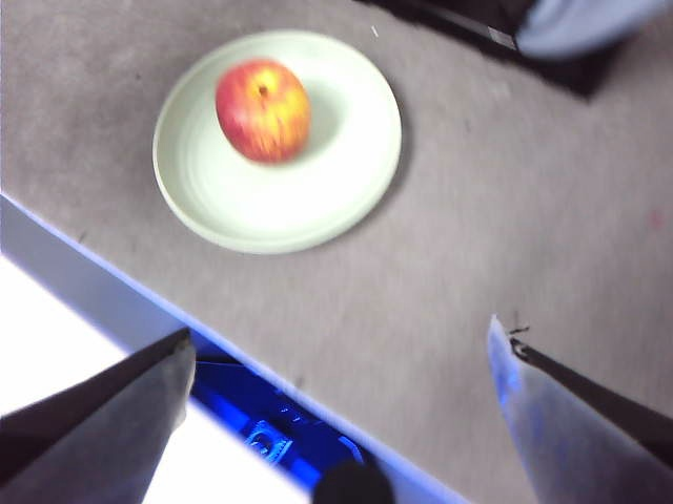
[request] Find x, y, z, in m, such that the apple is at the fingertip point plus (x, y, z) along the camera axes x right, y down, z forward.
[reply] (-0.057, -0.129, 0.202)
